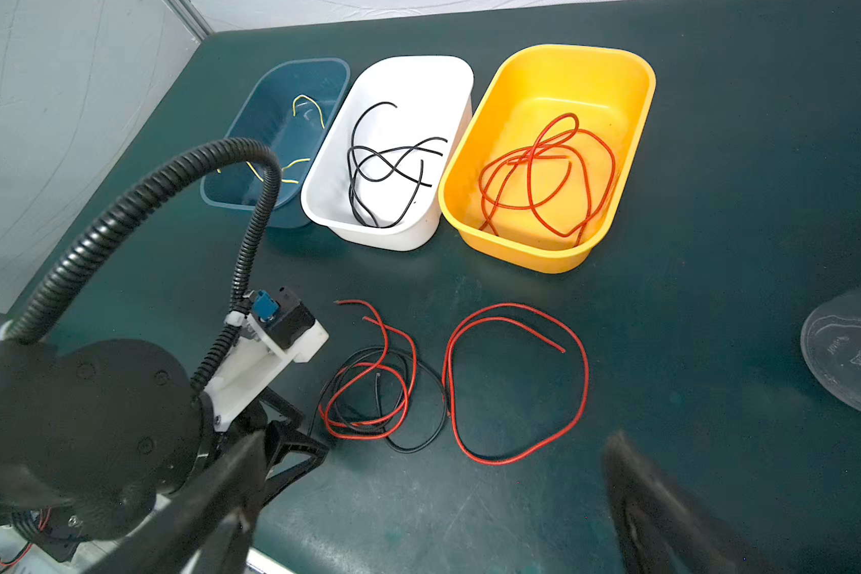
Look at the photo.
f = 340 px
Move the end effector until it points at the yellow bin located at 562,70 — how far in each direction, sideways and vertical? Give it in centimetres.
It needs 15.6cm right and 9.1cm up.
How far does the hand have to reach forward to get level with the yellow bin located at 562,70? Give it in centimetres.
39.4cm ahead.
